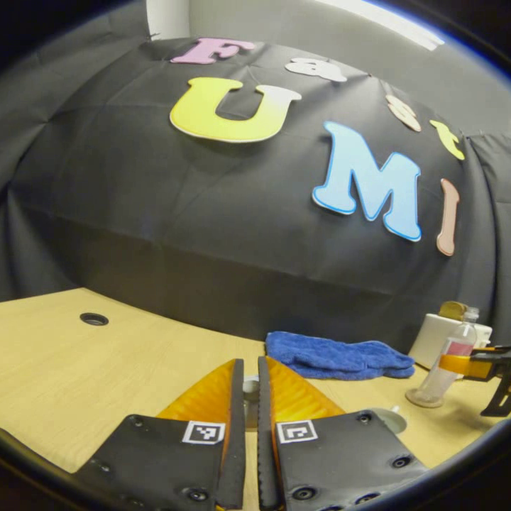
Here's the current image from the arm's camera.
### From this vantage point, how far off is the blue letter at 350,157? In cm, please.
52.8 cm

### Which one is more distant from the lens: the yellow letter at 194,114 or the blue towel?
the yellow letter

